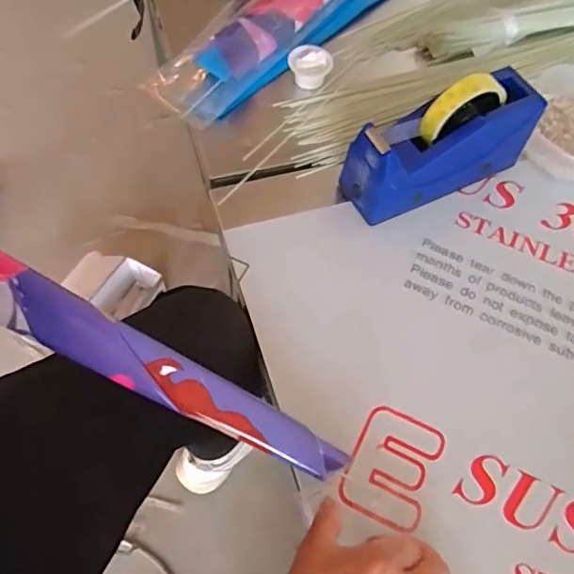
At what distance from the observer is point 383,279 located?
54.0cm

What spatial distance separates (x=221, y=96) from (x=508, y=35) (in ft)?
1.32

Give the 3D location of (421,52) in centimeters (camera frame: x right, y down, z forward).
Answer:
(17.9, -31.4, 70.8)

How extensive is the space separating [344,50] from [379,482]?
534mm

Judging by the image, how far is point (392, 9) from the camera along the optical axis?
73.8cm

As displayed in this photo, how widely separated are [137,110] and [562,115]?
35.61 inches

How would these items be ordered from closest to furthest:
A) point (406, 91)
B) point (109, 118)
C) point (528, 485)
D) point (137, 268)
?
1. point (528, 485)
2. point (406, 91)
3. point (137, 268)
4. point (109, 118)

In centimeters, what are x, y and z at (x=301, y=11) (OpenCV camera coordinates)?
(1.9, -35.3, 68.0)

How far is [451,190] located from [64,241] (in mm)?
777

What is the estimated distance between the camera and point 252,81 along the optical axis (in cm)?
63.5

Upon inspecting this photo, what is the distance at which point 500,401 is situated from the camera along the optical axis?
0.49 metres

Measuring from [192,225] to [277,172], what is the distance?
0.52m

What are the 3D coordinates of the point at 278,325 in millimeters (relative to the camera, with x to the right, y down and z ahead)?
(-9, 37, 519)

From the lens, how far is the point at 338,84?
65.9 centimetres

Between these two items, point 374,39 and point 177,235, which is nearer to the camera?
point 374,39

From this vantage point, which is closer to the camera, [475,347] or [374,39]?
[475,347]

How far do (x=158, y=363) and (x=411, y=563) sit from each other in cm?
23.0

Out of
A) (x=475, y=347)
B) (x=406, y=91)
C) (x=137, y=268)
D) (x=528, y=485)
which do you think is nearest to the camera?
(x=528, y=485)

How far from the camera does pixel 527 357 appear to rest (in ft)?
1.67

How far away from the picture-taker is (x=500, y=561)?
1.387ft

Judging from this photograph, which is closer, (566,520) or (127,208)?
(566,520)

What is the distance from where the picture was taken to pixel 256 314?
1.721 feet

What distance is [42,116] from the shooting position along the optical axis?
3.919 feet
